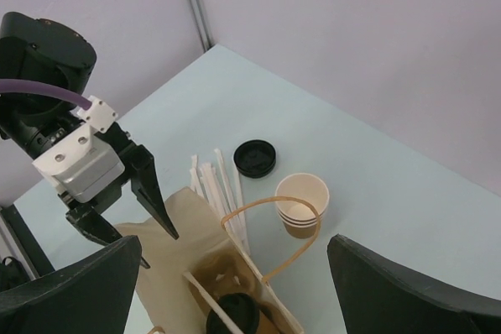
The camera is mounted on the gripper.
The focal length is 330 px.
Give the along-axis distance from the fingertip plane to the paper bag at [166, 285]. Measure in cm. 12.1 cm.
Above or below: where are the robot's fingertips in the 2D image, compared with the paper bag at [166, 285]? Above.
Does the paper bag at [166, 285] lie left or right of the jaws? Left.
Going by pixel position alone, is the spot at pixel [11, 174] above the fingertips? Yes.
